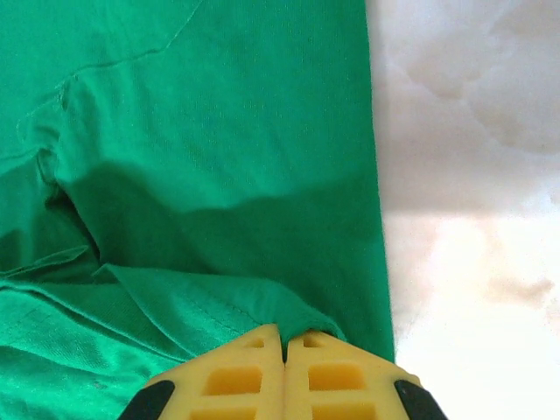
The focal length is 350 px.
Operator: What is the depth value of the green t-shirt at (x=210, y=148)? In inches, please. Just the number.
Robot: 5.2
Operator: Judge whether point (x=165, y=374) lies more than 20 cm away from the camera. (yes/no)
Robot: No.
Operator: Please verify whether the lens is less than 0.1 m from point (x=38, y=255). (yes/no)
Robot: No.
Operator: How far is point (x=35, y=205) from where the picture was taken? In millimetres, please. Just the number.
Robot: 159
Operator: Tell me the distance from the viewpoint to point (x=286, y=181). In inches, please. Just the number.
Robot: 5.0
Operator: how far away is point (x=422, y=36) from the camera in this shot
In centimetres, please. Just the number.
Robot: 11.0
